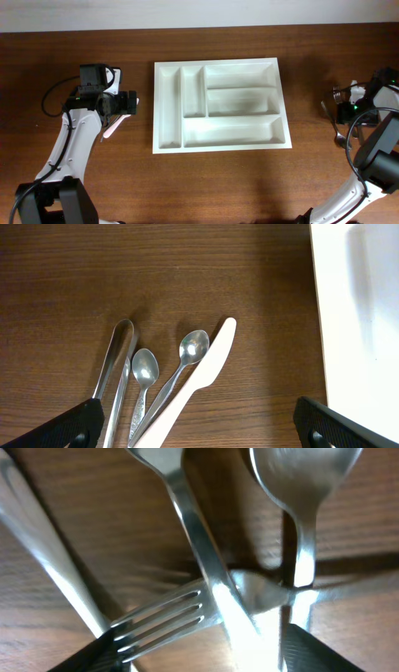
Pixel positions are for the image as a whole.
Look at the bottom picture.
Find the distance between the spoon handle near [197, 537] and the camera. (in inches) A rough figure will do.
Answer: about 3 inches
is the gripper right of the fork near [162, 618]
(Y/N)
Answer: Y
